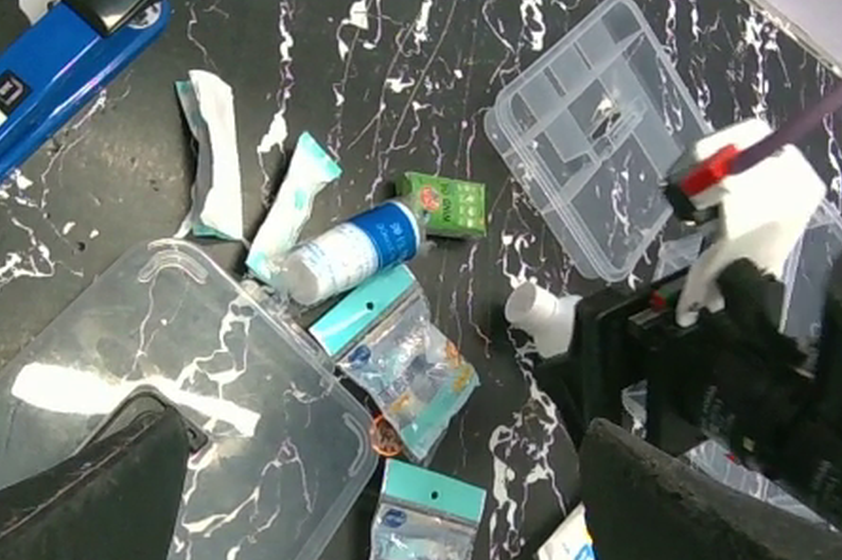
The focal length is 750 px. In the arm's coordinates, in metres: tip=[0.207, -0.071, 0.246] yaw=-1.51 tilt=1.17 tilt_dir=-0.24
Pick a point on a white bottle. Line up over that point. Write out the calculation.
White bottle: at (538, 311)
Spot straight below the gripper: (100, 465)
Gap right in the picture ≈ 0.243 m
Gap up in the picture ≈ 0.097 m
Picture right, in the arm's axes = (cos(yaw), sin(yaw)) = (cos(-1.51), sin(-1.51)) = (0.061, -0.998)
Picture up, in the arm's axes = (-sin(yaw), cos(yaw)) = (0.998, 0.061)
Move = gap right × picture right + gap up × picture up = 0.243 × (0.061, -0.998) + 0.097 × (0.998, 0.061) = (0.112, -0.237) m
Target = tip + move = (0.207, -0.071) + (0.112, -0.237) = (0.319, -0.308) m
Length of the move = √(0.112² + (-0.237)²) = 0.262 m
Lined up to begin with (within 0.02 m)? 0.262 ≥ 0.02, so no
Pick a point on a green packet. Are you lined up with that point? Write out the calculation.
Green packet: at (449, 203)
Spot straight below the gripper: (100, 465)
Gap right in the picture ≈ 0.186 m
Gap up in the picture ≈ 0.160 m
Picture right, in the arm's axes = (cos(yaw), sin(yaw)) = (cos(-1.51), sin(-1.51)) = (0.061, -0.998)
Picture up, in the arm's axes = (-sin(yaw), cos(yaw)) = (0.998, 0.061)
Move = gap right × picture right + gap up × picture up = 0.186 × (0.061, -0.998) + 0.160 × (0.998, 0.061) = (0.171, -0.176) m
Target = tip + move = (0.207, -0.071) + (0.171, -0.176) = (0.378, -0.247) m
Length of the move = √(0.171² + (-0.176)²) = 0.245 m
Lined up (within 0.02 m)? 0.245 ≥ 0.02, so no
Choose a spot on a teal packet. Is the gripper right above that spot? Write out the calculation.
Teal packet: at (428, 515)
Spot straight below the gripper: (100, 465)
Gap right in the picture ≈ 0.176 m
Gap up in the picture ≈ -0.025 m
Picture right, in the arm's axes = (cos(yaw), sin(yaw)) = (cos(-1.51), sin(-1.51)) = (0.061, -0.998)
Picture up, in the arm's axes = (-sin(yaw), cos(yaw)) = (0.998, 0.061)
Move = gap right × picture right + gap up × picture up = 0.176 × (0.061, -0.998) + (-0.025) × (0.998, 0.061) = (-0.014, -0.177) m
Target = tip + move = (0.207, -0.071) + (-0.014, -0.177) = (0.193, -0.248) m
Length of the move = √((-0.014)² + (-0.177)²) = 0.178 m
Lined up (within 0.02 m)? 0.178 ≥ 0.02, so no
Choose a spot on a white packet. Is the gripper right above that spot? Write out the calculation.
White packet: at (566, 557)
Spot straight below the gripper: (100, 465)
Gap right in the picture ≈ 0.277 m
Gap up in the picture ≈ -0.052 m
Picture right, in the arm's axes = (cos(yaw), sin(yaw)) = (cos(-1.51), sin(-1.51)) = (0.061, -0.998)
Picture up, in the arm's axes = (-sin(yaw), cos(yaw)) = (0.998, 0.061)
Move = gap right × picture right + gap up × picture up = 0.277 × (0.061, -0.998) + (-0.052) × (0.998, 0.061) = (-0.035, -0.280) m
Target = tip + move = (0.207, -0.071) + (-0.035, -0.280) = (0.172, -0.351) m
Length of the move = √((-0.035)² + (-0.280)²) = 0.282 m
Lined up (within 0.02 m)? 0.282 ≥ 0.02, so no
